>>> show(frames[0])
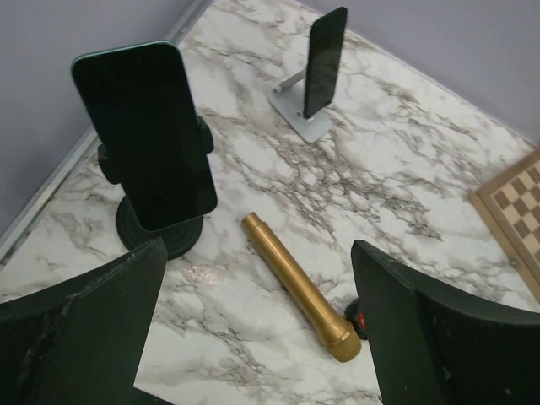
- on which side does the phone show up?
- left
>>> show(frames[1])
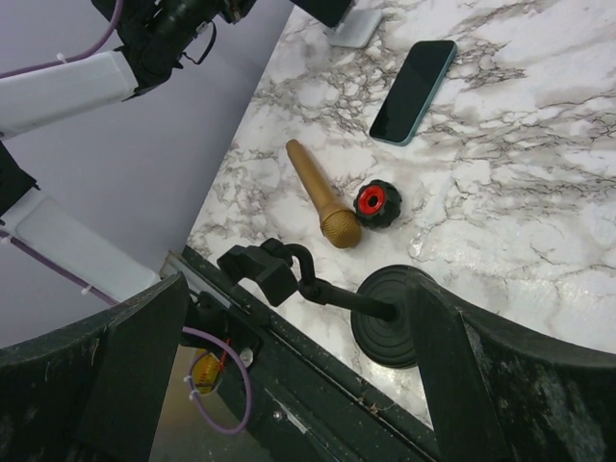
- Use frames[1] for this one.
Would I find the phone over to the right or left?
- right
